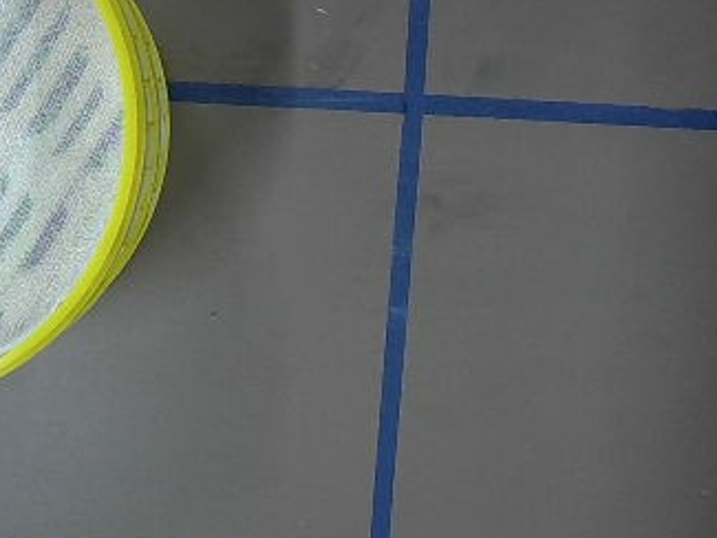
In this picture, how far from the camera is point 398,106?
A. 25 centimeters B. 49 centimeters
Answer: B
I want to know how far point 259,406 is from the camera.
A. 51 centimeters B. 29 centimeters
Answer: A
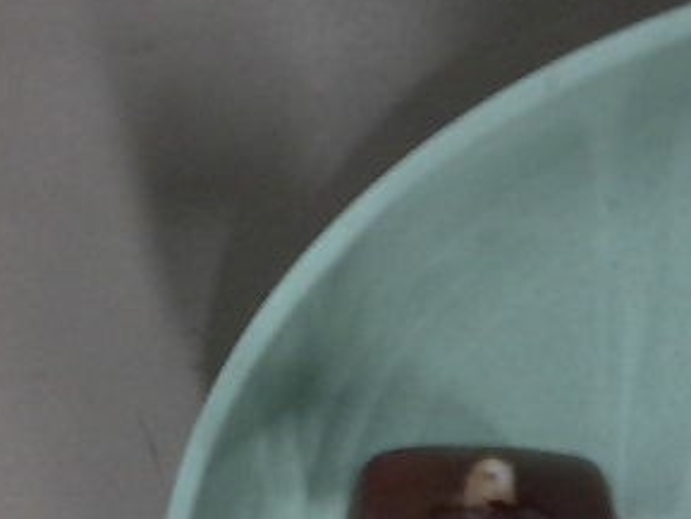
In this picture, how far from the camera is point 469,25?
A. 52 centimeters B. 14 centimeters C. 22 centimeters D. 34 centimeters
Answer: B
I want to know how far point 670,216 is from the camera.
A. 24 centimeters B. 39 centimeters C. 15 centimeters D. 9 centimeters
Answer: C
